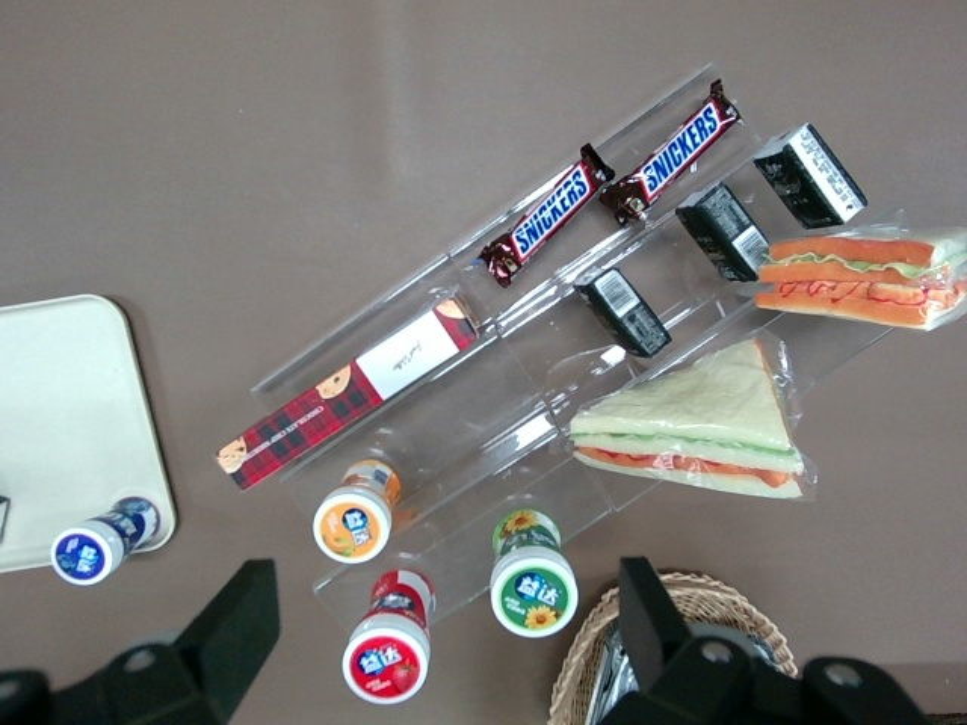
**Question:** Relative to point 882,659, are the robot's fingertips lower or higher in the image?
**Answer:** Higher

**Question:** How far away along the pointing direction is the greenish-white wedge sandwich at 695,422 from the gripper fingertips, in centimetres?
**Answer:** 20.3cm

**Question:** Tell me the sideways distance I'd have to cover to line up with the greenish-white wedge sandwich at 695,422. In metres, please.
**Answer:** Right 0.135m

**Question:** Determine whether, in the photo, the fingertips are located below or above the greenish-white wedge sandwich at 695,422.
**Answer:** Below

